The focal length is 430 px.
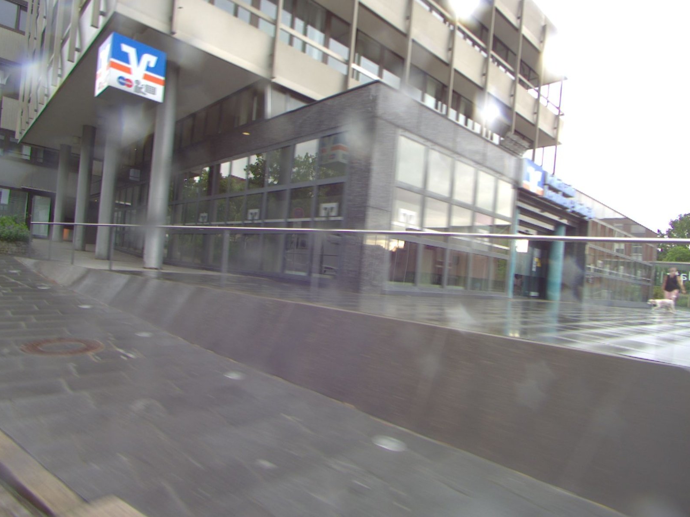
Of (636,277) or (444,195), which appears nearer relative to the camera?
(444,195)

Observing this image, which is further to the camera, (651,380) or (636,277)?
(636,277)

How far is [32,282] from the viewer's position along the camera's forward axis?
8.70 m

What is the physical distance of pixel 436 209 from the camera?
14.8 m

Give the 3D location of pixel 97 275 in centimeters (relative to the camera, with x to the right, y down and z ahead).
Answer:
(-477, 32, 830)

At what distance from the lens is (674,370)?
3.01 metres

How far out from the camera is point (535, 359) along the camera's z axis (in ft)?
11.4

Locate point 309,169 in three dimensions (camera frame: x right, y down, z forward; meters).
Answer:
(-0.78, -1.91, 9.55)

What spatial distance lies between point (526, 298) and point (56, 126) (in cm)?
1971

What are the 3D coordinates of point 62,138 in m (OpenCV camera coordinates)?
(-12.92, -5.28, 19.89)

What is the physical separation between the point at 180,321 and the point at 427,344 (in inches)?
149

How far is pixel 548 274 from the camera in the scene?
52.0ft

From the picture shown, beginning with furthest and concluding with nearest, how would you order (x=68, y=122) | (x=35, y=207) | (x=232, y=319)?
1. (x=35, y=207)
2. (x=68, y=122)
3. (x=232, y=319)

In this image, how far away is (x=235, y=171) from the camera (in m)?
12.2

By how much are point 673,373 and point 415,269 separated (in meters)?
6.02

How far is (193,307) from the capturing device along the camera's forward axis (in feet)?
20.2

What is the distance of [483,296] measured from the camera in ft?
35.5

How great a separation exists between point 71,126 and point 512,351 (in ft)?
64.9

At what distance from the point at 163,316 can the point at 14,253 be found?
9850 mm

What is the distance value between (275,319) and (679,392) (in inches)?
155

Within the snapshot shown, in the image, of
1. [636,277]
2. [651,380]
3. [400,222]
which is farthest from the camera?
[636,277]

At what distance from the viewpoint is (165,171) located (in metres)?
10.8

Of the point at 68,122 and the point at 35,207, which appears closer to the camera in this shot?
the point at 68,122
